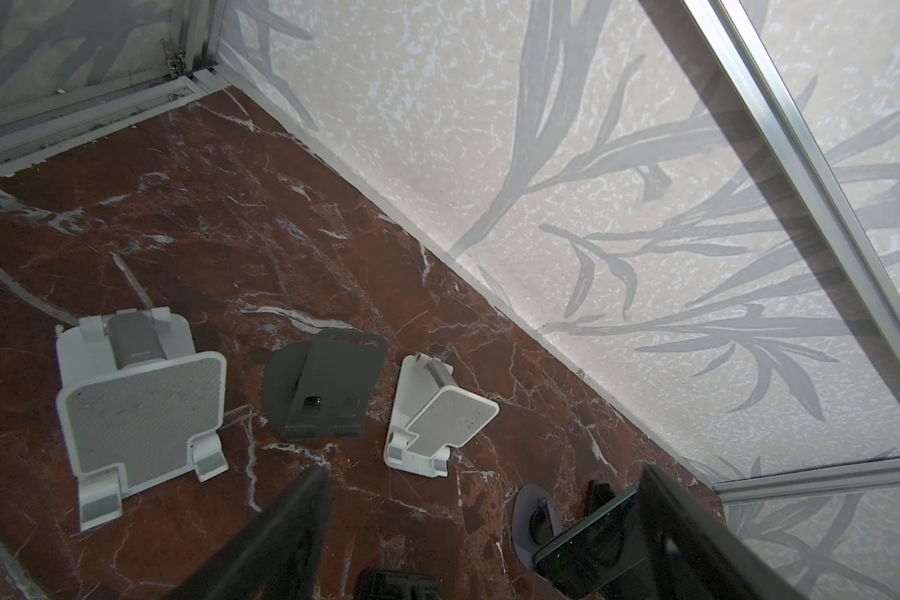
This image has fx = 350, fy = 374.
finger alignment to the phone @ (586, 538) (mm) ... right: 101, then down: 268
